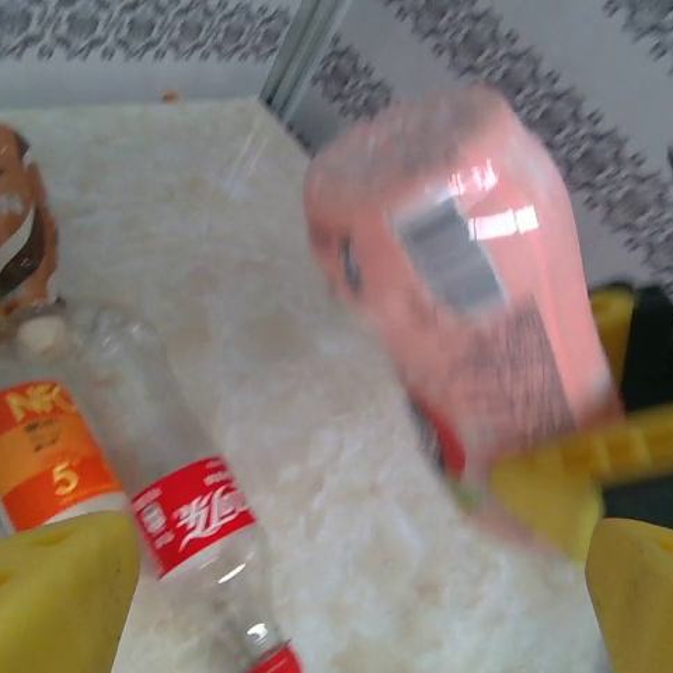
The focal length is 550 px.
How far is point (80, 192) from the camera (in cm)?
46.1
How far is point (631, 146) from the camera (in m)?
0.53
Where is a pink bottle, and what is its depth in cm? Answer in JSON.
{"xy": [442, 218], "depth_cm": 12.5}
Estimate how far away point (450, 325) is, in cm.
14.4
